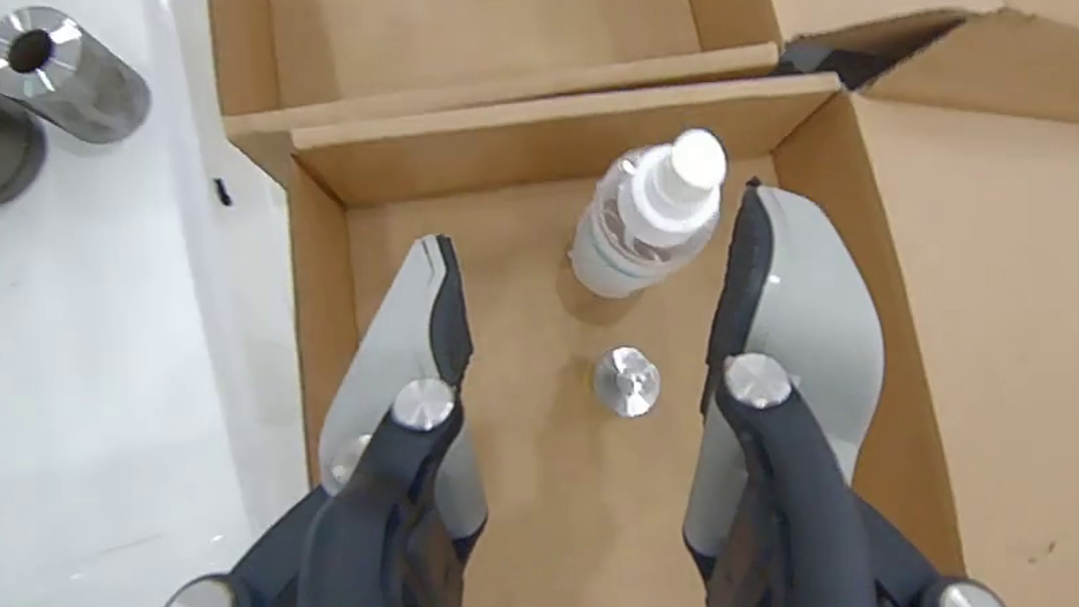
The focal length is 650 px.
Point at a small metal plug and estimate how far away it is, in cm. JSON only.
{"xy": [629, 383], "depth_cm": 24.2}
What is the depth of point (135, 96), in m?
0.28
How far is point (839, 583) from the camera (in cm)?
6.6
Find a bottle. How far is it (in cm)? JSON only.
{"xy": [649, 219], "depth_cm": 18.8}
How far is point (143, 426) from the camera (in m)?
0.26
